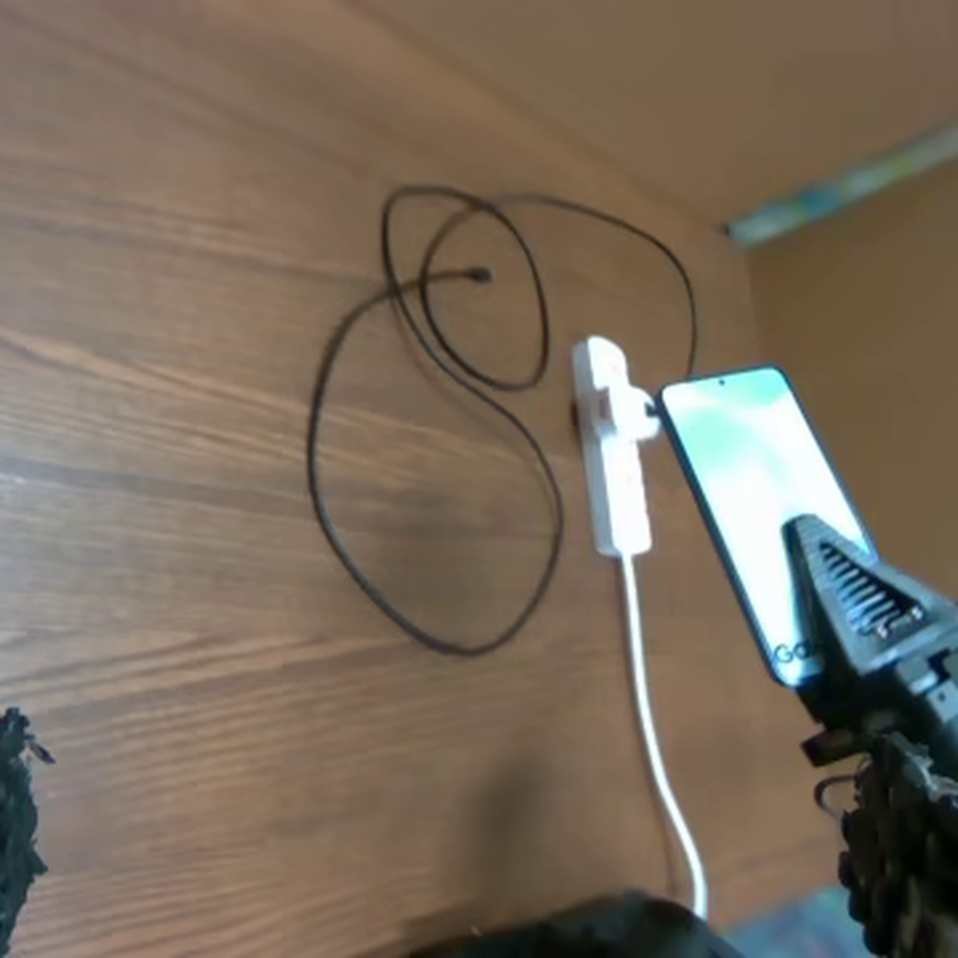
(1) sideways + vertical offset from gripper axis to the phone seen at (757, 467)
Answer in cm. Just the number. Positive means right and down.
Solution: [14.9, 10.9]
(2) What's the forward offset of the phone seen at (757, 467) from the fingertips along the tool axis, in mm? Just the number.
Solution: 314
